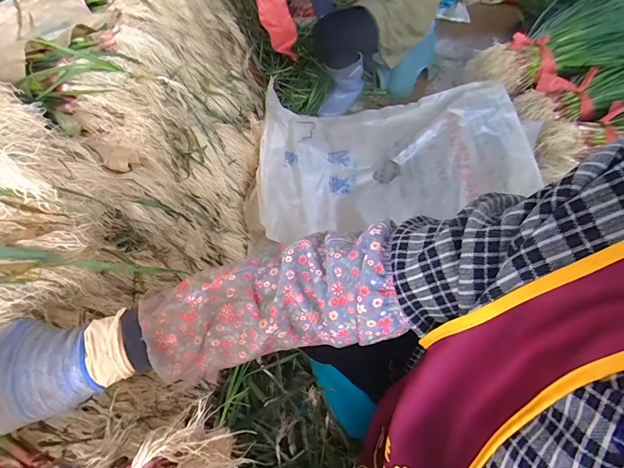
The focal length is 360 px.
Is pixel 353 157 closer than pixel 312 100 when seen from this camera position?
Yes

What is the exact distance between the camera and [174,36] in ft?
3.049

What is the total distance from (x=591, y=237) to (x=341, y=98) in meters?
1.306

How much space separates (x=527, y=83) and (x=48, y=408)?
61.67 inches

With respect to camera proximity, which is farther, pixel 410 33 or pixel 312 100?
pixel 312 100

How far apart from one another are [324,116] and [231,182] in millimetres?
599

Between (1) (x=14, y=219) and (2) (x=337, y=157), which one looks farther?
(2) (x=337, y=157)

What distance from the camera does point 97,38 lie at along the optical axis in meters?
0.753

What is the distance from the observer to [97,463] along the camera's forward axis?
30.5cm

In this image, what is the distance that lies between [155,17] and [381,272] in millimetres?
917

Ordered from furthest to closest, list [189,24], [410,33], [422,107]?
[422,107], [410,33], [189,24]

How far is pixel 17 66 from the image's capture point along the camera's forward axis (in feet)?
1.904

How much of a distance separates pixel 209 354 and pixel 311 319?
115mm

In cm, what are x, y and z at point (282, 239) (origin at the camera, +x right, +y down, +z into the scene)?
(-8.3, 1.6, 101.4)

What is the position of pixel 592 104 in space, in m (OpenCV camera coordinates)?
(0.881, -0.408, 1.139)

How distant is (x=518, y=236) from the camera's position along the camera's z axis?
0.705 feet

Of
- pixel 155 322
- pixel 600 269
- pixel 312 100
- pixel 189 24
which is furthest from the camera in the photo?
pixel 312 100

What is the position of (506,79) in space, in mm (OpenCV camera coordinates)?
(687, -547, 1284)

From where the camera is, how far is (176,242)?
2.253 feet

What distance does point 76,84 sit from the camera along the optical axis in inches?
23.50

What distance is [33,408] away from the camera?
0.315 meters

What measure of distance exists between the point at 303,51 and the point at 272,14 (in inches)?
12.93

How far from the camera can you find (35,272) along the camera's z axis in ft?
1.276
